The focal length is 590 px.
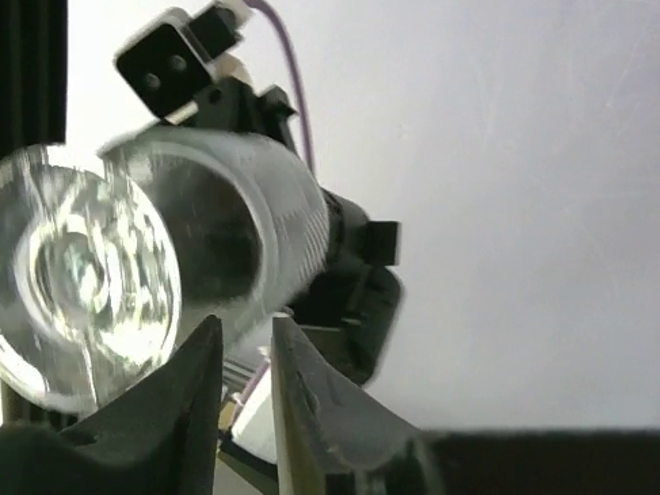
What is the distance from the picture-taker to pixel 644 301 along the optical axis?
28.06 inches

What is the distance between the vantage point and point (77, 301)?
126mm

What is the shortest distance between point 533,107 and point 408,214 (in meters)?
0.19

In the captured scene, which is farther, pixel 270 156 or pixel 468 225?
pixel 468 225

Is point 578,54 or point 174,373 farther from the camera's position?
point 578,54

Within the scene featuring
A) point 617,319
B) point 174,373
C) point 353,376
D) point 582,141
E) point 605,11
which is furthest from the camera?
point 617,319

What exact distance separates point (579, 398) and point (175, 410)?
2.605ft

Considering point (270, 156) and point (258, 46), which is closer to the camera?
point (270, 156)

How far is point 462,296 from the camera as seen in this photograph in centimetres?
77.8

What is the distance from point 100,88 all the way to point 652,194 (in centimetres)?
72.0

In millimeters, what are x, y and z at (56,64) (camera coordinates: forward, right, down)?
(2290, -1129, -757)

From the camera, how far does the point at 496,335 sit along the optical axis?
2.577ft

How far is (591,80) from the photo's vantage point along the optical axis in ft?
2.10

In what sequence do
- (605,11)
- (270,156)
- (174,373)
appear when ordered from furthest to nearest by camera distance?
(605,11)
(270,156)
(174,373)

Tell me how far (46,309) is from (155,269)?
0.093 ft

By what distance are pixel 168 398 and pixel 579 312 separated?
727mm

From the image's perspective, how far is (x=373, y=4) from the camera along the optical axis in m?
0.67

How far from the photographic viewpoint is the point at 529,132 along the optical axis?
2.221 feet

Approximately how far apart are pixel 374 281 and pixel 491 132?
1.245ft

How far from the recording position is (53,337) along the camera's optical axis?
12.6cm

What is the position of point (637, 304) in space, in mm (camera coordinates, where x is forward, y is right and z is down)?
(716, 346, 65)

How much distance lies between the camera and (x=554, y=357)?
77.1 cm

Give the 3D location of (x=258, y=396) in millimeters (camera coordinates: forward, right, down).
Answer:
(506, -64, 130)
